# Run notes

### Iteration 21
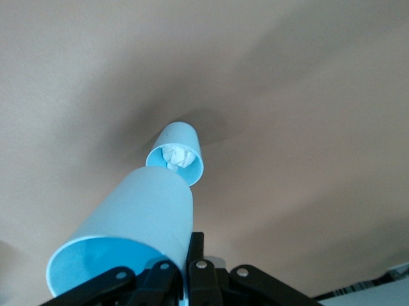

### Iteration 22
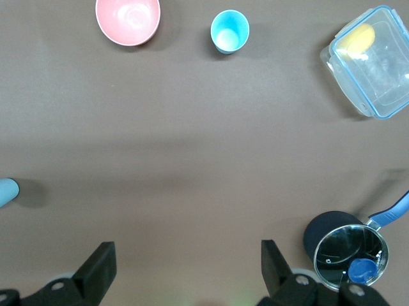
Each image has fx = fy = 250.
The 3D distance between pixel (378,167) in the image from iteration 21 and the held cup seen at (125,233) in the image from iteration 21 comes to 0.46 m.
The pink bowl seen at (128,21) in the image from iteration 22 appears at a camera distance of 0.56 m.
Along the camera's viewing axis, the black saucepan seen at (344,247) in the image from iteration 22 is 0.60 m out.
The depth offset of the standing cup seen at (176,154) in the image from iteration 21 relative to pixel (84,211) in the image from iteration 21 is -0.18 m.
